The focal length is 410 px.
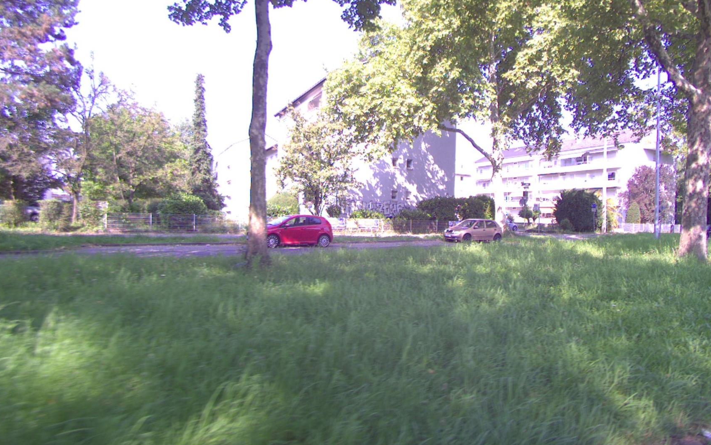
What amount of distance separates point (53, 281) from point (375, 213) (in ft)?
85.6

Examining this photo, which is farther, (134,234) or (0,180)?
(0,180)

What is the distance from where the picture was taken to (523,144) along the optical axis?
35009 millimetres

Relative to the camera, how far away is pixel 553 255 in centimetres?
976

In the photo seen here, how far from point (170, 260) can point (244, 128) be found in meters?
2.62

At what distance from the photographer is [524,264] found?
8.10 m

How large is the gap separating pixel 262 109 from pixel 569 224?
4156 centimetres

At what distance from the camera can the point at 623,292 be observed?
224 inches

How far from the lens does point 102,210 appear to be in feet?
70.4

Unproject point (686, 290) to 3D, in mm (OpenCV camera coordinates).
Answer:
(4730, 935, 5745)

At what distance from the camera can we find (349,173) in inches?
1343

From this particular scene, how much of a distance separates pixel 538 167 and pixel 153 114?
6494 cm

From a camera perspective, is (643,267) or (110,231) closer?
(643,267)

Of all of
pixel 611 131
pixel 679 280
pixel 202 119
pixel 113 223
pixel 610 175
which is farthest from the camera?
pixel 610 175

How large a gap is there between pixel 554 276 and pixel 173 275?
6055 mm

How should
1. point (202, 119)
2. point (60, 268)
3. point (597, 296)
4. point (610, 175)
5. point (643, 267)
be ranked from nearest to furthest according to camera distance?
point (597, 296), point (60, 268), point (643, 267), point (202, 119), point (610, 175)

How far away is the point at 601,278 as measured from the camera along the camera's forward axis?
6804 millimetres

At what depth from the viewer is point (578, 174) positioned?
217 ft

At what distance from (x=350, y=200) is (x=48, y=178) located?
65.9 feet

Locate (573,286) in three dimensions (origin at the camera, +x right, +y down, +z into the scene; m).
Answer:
(3.35, 0.94, 6.22)

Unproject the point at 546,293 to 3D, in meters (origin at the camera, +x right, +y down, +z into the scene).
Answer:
(2.65, 0.95, 5.63)

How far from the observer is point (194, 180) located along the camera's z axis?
4570 centimetres

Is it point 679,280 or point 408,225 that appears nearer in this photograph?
point 679,280
